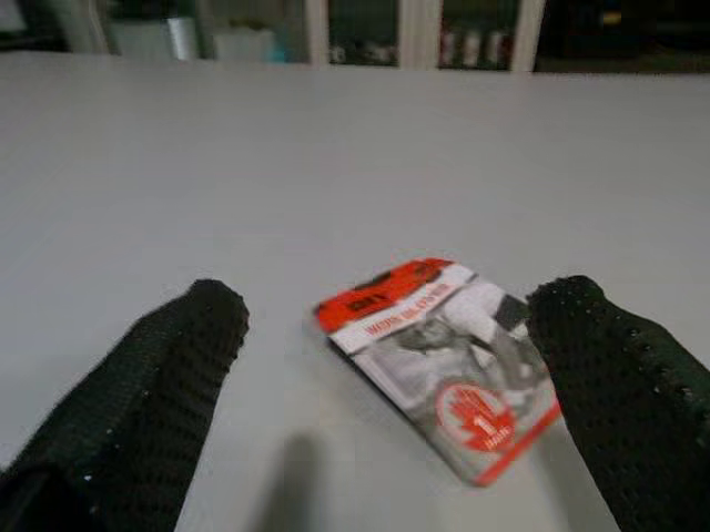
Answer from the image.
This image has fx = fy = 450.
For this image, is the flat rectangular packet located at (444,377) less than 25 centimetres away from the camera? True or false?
True.
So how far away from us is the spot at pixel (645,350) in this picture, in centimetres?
About 7.0 centimetres.
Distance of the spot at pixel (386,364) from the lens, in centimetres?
About 15.5 centimetres.
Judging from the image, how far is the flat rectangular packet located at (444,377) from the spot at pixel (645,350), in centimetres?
About 8.7 centimetres.
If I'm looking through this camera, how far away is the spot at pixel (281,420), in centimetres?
About 14.7 centimetres.
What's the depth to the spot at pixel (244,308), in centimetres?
About 10.8 centimetres.
